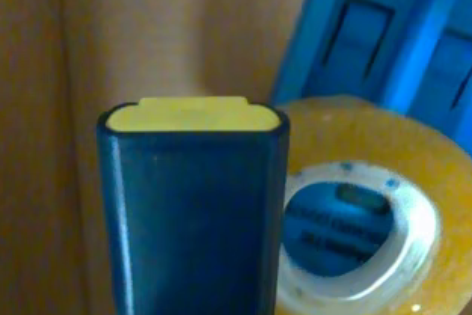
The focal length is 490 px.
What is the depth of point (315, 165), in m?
0.10
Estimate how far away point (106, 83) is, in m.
0.14
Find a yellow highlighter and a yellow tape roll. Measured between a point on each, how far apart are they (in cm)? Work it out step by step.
Yellow highlighter: pixel (193, 151), depth ≈ 6.4 cm
Yellow tape roll: pixel (344, 131), depth ≈ 9.4 cm
Gap across the image ≈ 3.0 cm
Depth gap = 9.4 − 6.4 = 3.0 cm
Distance = √(gap across the image² + depth gap²) = √(3.0² + 3.0²) = 4.2 cm
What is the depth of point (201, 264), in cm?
7.0
